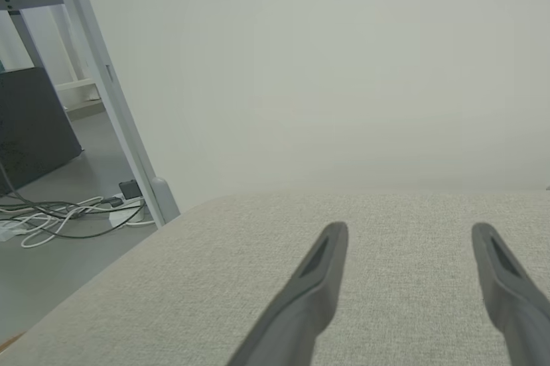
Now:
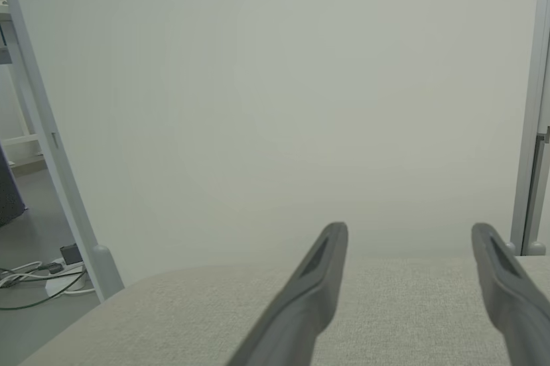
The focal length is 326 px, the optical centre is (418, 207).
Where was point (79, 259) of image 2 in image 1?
[138, 194]
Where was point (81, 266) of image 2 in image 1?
[140, 200]
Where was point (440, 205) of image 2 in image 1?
[488, 143]
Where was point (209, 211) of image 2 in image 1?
[258, 144]
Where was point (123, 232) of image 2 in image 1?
[178, 164]
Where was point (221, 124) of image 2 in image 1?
[267, 54]
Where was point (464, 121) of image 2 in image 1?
[520, 49]
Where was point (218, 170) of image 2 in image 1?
[266, 103]
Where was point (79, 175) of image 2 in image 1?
[135, 107]
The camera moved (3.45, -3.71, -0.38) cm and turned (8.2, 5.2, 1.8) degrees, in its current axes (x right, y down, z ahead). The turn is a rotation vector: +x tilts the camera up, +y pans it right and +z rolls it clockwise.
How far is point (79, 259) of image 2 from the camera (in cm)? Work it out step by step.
Match in image 1: (138, 194)
Lens distortion: too large to triangulate
Depth ≈ 112.7 cm
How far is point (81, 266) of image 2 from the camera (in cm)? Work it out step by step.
Match in image 1: (140, 200)
Lens distortion: too large to triangulate
Depth ≈ 111.6 cm
